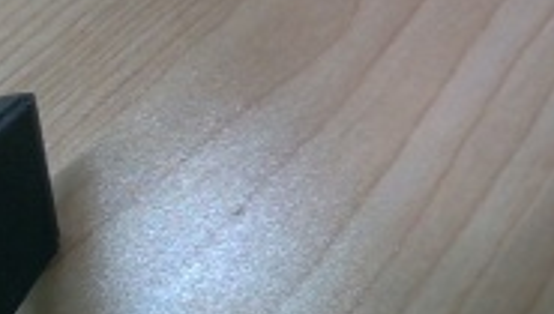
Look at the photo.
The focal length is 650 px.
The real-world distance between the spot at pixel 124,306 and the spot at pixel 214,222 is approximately 2 cm.
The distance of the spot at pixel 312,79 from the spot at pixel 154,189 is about 3 cm.
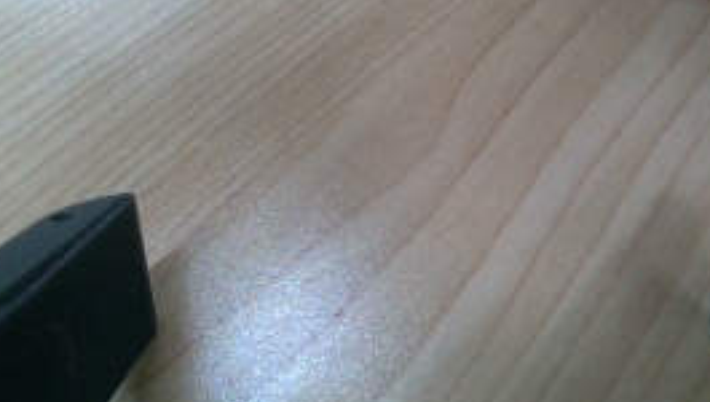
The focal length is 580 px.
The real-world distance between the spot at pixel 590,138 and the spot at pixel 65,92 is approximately 11 cm.
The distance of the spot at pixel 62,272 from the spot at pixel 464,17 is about 9 cm.
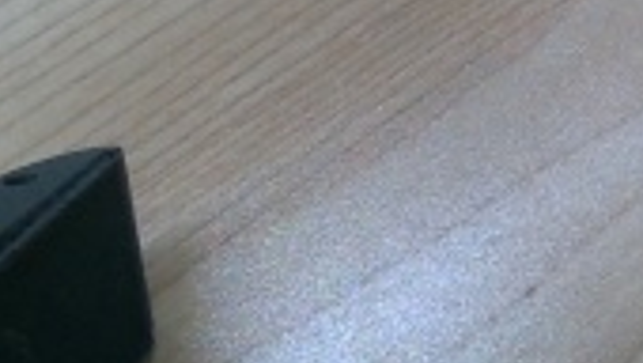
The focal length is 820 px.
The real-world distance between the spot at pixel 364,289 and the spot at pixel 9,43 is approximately 6 cm.
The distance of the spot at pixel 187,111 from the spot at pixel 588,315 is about 6 cm.
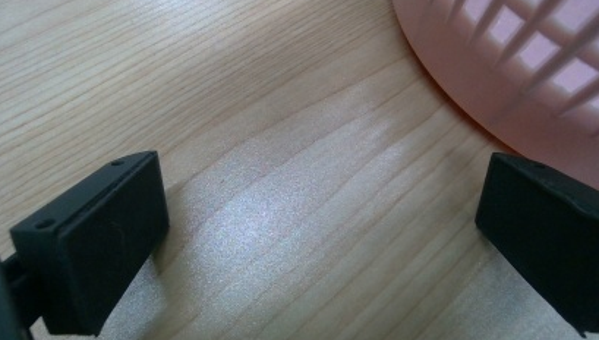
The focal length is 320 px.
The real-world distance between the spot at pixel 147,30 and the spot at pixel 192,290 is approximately 10 cm.
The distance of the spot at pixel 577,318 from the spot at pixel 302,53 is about 11 cm.
